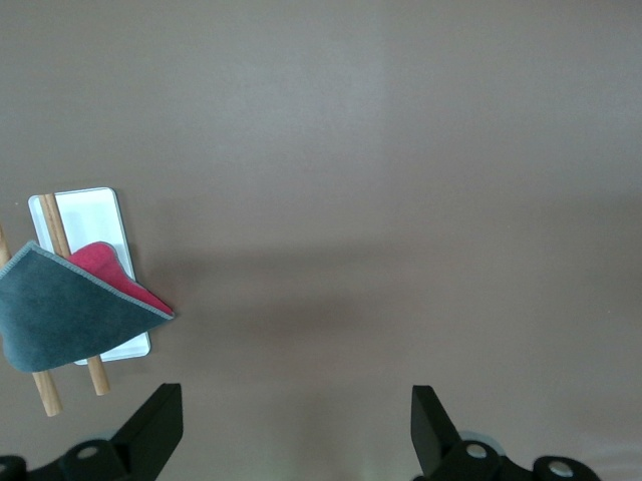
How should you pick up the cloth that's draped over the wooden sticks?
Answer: Pinch an edge and lift gently.
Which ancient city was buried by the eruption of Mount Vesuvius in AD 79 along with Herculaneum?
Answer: Pompeii was buried by that eruption.
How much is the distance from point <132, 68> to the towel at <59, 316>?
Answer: Just about 301 mm.
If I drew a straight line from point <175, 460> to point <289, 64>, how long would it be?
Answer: About 595 mm.
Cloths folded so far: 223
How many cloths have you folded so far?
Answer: 223 cloths
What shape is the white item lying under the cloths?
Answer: It is a rectangle with rounded corners.
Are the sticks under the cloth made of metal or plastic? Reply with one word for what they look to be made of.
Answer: Wood
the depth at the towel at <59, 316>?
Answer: Its depth is about 412 mm.
